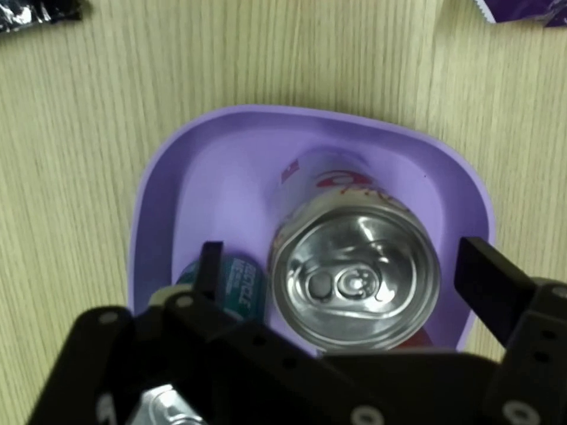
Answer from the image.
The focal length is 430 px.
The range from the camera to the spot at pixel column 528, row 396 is 74 millimeters.
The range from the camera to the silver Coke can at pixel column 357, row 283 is 145 millimeters.
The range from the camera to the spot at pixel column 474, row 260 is 148 millimeters.
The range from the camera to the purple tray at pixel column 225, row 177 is 239 millimeters.
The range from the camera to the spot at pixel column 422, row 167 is 232 millimeters.
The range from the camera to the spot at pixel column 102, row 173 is 240 millimeters.
